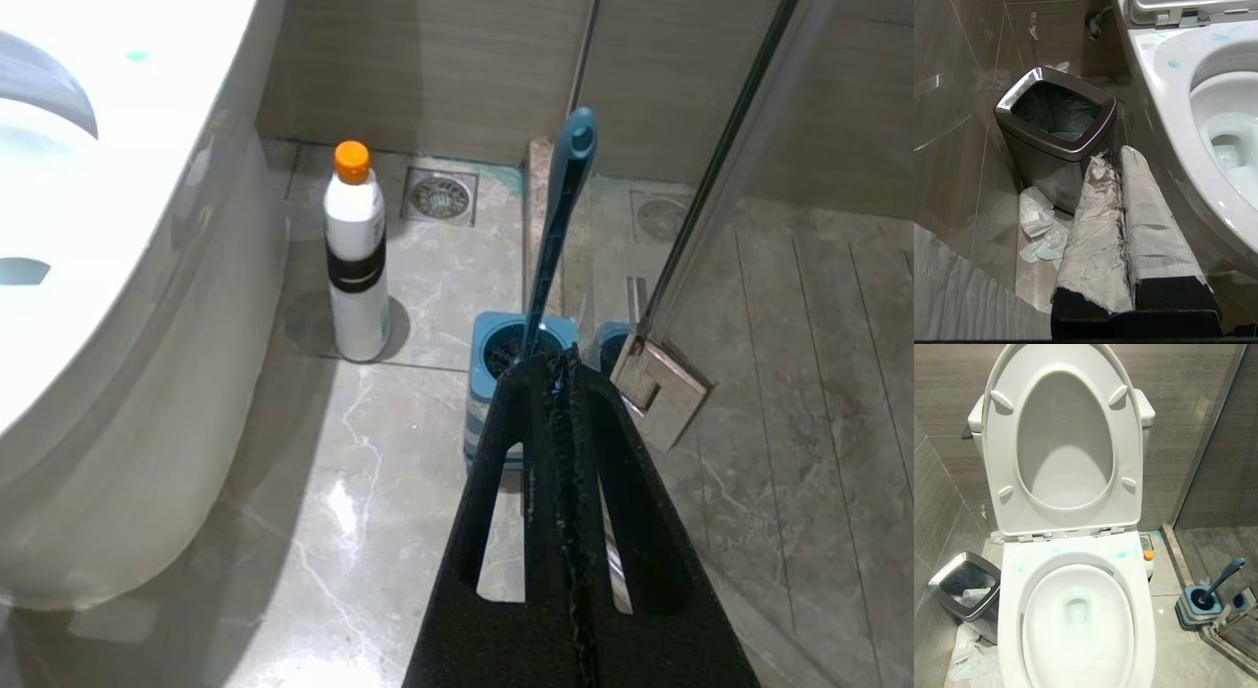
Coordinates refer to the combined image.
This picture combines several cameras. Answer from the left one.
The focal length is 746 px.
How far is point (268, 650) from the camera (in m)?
0.736
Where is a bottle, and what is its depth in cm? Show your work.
Position in the image: (355, 255)
Edge pixels: (327, 251), (385, 251)
Size in pixels = 385 − 327 = 58 px
Actual size ≈ 6.0 cm
Distance from the camera = focal length × actual size ÷ size in pixels = 746 × 6.0 ÷ 58 = 77.2 cm
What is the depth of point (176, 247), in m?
0.489
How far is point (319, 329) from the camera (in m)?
0.937
